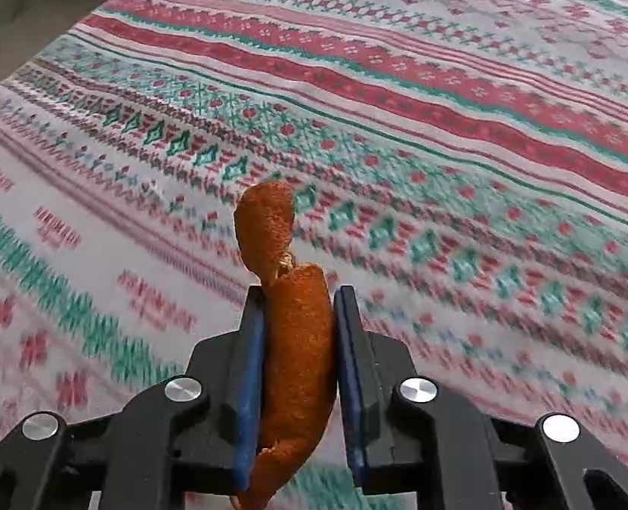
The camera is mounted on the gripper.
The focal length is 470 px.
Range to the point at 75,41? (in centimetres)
27.8
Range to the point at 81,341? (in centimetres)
16.7
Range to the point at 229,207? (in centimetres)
19.3
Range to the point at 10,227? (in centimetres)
20.1
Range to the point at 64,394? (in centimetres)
15.7
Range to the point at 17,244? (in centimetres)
19.5
